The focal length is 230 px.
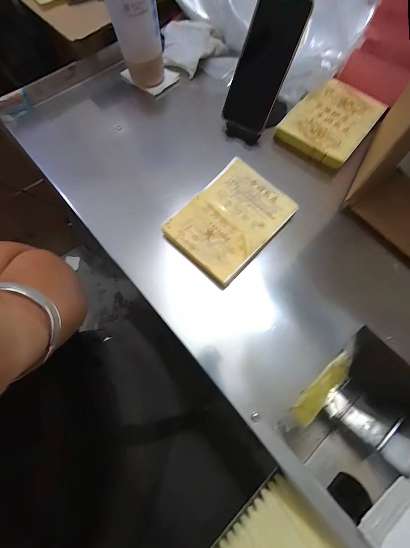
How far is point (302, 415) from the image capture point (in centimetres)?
28.9

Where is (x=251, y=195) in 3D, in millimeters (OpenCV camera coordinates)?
(69, -117, 343)

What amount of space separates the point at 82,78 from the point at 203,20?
0.873 ft

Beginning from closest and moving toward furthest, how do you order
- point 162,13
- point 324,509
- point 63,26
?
point 324,509
point 63,26
point 162,13

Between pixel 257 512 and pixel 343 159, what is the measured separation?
522 mm

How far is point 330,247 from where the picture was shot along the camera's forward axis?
41.7 centimetres

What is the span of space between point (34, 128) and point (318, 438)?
2.523ft

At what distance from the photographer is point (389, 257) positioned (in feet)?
1.21

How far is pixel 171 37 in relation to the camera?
0.47 m

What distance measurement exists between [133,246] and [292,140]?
54.1cm

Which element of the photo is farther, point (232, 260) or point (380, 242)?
point (380, 242)

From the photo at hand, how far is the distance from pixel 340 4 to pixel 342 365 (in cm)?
70.8

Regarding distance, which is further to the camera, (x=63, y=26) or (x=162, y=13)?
(x=162, y=13)

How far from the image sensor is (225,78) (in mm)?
452

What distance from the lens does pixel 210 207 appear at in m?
0.33

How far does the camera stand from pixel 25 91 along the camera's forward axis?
43.3 cm

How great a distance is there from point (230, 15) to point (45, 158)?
458mm

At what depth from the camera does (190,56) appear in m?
0.47

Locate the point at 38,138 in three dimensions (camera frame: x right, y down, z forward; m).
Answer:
(-0.335, -0.272, 0.474)

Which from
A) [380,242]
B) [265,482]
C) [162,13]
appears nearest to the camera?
[265,482]

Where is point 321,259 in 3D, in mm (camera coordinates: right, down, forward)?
(222, -27, 436)

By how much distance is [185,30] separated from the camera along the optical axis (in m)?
0.46

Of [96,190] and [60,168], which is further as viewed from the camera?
[96,190]
